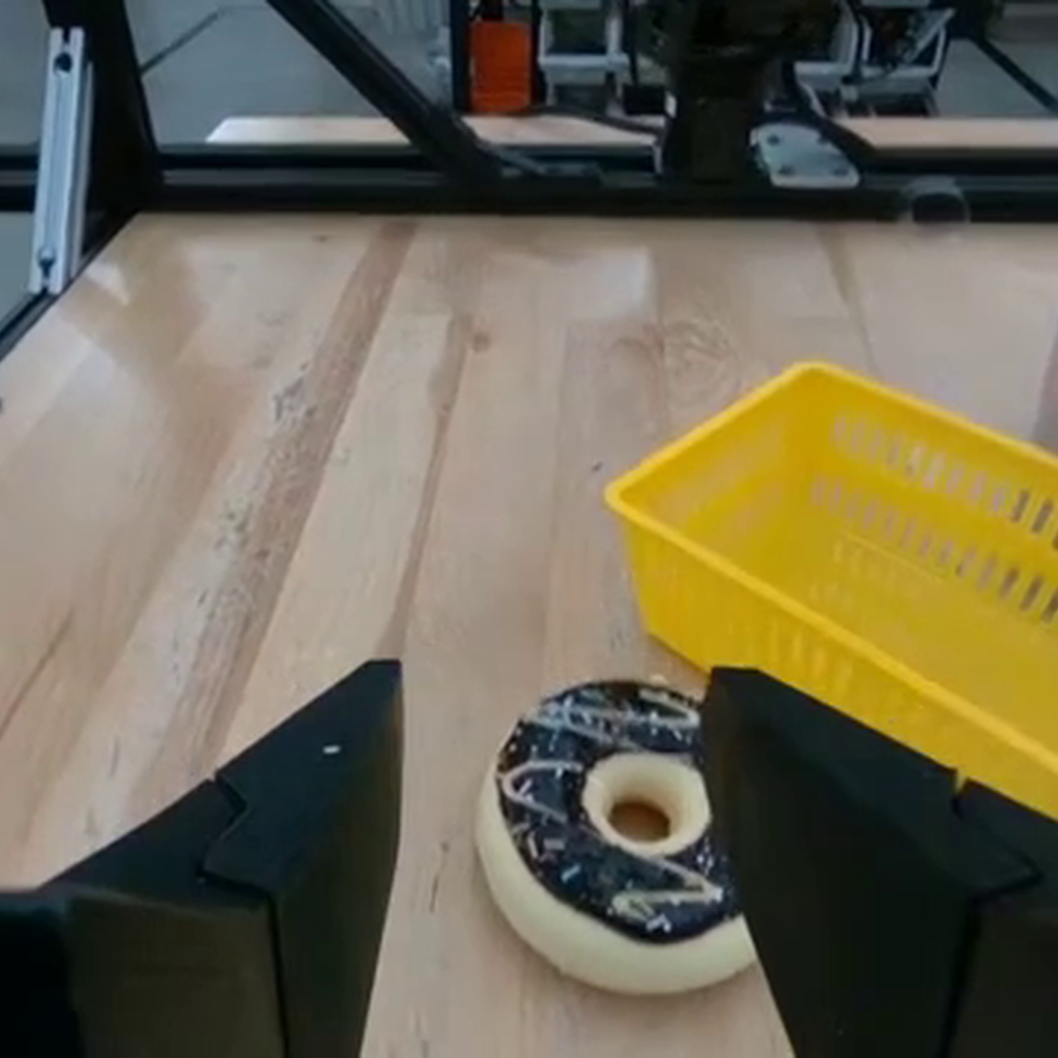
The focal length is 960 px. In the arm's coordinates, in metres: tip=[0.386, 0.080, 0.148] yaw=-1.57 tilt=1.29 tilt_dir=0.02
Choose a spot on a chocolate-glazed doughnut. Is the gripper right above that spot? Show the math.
Chocolate-glazed doughnut: at (621, 830)
Going straight down, the gripper lands: below the picture
Error right in the picture ≈ 0.022 m
Error up in the picture ≈ 0.069 m
Picture right, in the arm's axes = (cos(yaw), sin(yaw)) = (cos(-1.57), sin(-1.57)) = (0.001, -1.000)
Picture up, in the arm's axes = (-sin(yaw), cos(yaw)) = (1.000, 0.001)
Move = error right * picture right + error up * picture up = 0.022 * (0.001, -1.000) + 0.069 * (1.000, 0.001) = (0.069, -0.022) m
New position = tip + move = (0.386, 0.080) + (0.069, -0.022) = (0.455, 0.058) m
Distance to move = sqrt(0.069^2 + (-0.022)^2) = 0.072 m
Lined up (within 0.02 m)? 0.072 >= 0.02, so no
